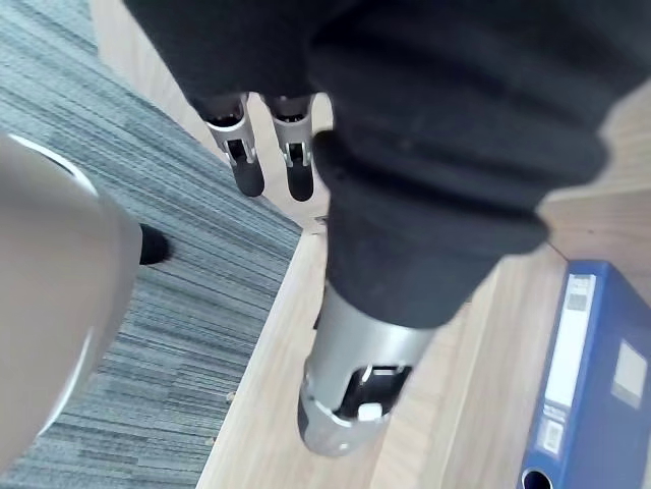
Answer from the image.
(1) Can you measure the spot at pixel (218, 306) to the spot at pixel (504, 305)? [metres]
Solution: About 0.492 m.
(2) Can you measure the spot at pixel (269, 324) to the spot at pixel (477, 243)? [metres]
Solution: About 0.604 m.
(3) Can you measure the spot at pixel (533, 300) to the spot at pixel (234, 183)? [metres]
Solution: About 0.527 m.
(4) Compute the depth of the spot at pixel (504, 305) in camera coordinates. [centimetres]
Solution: About 27.3 cm.
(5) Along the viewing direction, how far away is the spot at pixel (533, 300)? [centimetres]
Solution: About 29.5 cm.
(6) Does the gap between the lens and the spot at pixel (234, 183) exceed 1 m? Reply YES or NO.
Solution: NO.
